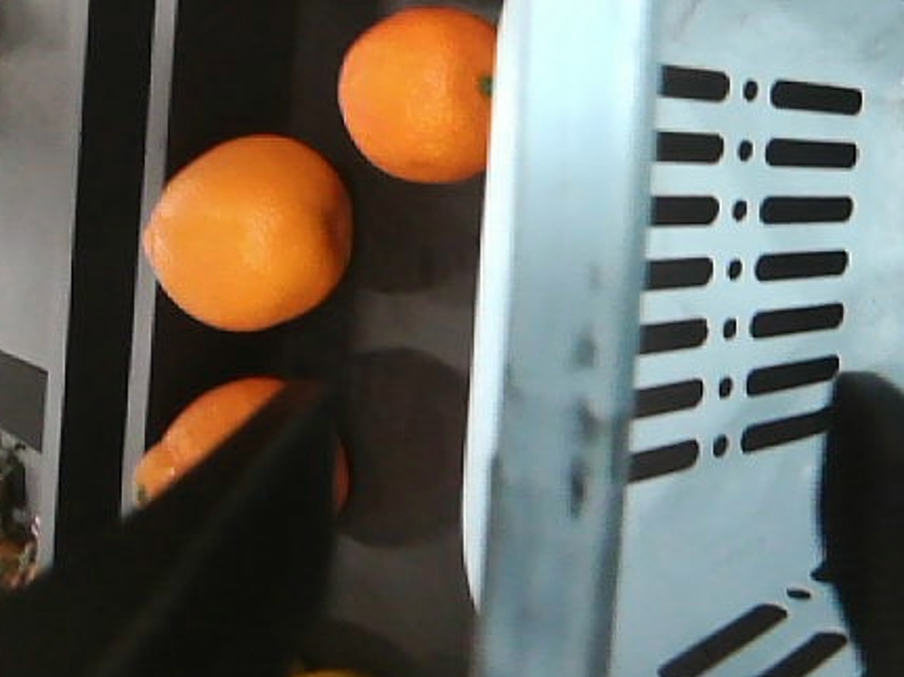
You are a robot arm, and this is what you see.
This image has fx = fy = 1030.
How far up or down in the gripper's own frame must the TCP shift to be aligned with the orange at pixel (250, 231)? The up/down move of the end effector in its own frame that lines it up with the orange at pixel (250, 231) is 0.115m down.
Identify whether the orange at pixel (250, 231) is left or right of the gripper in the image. To center on the orange at pixel (250, 231), the arm must translate left.
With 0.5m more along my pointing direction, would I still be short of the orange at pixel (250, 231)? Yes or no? no
